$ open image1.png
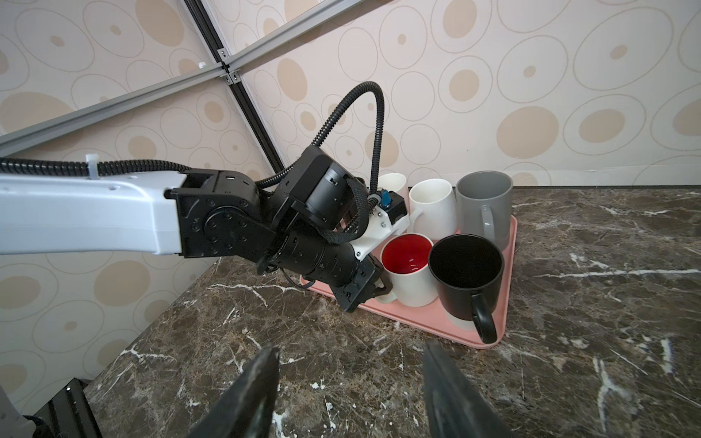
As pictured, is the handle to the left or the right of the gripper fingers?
right
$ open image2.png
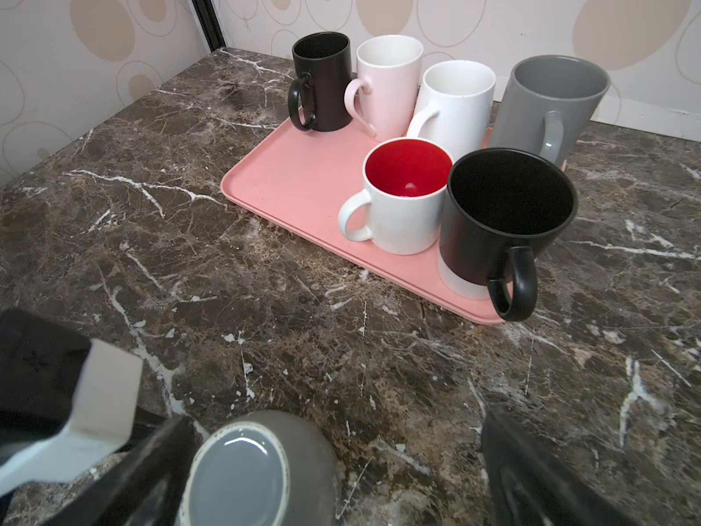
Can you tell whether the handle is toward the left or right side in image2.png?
right
